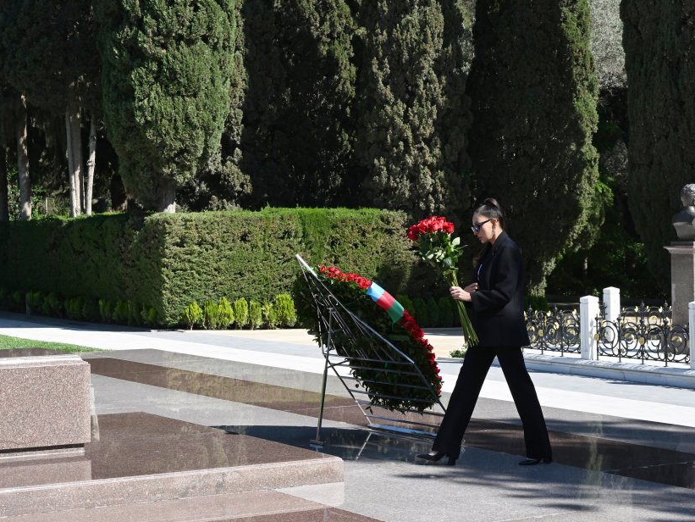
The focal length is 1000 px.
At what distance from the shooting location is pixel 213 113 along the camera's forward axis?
2181cm

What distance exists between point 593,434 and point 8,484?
482 centimetres

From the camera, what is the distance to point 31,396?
21.6 feet

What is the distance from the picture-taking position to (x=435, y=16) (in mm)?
23250

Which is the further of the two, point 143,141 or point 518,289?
point 143,141

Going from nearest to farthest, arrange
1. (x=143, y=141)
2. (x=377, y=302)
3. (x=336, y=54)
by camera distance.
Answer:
(x=377, y=302) → (x=143, y=141) → (x=336, y=54)

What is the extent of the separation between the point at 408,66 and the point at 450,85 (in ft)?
3.76

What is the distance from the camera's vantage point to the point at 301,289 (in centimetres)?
801

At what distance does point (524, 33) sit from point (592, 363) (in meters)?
12.6

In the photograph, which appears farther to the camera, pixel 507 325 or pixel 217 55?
pixel 217 55

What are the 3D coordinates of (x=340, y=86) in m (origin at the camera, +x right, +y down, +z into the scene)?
(-0.18, -4.52, 25.85)

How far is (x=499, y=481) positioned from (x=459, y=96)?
17888 mm

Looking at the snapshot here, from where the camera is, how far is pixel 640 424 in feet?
29.6

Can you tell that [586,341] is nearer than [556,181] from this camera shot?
Yes

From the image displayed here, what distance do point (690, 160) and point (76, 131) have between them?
1525 cm

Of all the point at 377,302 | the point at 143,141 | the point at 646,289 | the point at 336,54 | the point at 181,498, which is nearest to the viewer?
the point at 181,498

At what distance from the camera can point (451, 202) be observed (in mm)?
23511

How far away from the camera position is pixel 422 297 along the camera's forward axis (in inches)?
939

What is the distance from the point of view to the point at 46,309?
26272mm

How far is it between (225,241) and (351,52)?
7.37 m

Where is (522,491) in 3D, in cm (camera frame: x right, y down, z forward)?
(112, 148, 640)

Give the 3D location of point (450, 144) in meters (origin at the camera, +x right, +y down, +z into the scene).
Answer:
(2.44, -2.75, 23.62)

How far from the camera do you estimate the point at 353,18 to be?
26452mm
